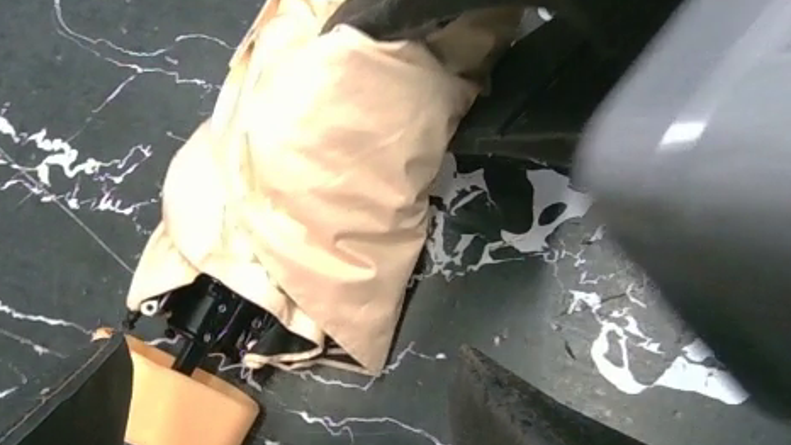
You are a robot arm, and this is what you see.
Input: To tow the small tan handle at pixel [194, 415] further from the centre of the photo, which side of it should the rope be tied to, right or left? Return JSON.
Output: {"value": "left"}
Input: In a list sorted by increasing x-coordinate, would an object exactly at the image centre come after or before the small tan handle at pixel [194, 415]? Return JSON.
Output: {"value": "after"}
